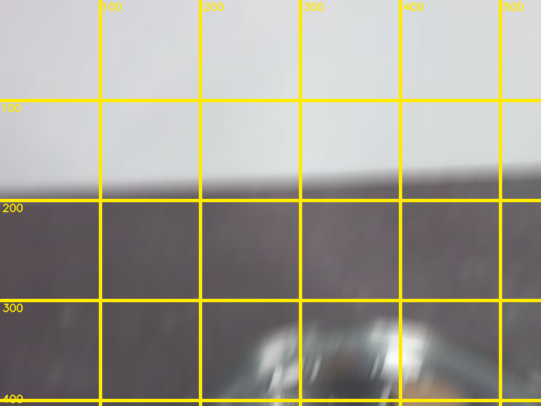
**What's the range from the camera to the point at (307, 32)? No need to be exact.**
846 mm

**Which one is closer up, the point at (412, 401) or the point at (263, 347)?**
the point at (412, 401)

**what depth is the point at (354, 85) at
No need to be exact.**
899 mm

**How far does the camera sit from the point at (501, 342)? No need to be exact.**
707 mm

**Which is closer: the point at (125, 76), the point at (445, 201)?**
the point at (125, 76)

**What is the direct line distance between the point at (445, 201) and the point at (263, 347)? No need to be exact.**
548 mm

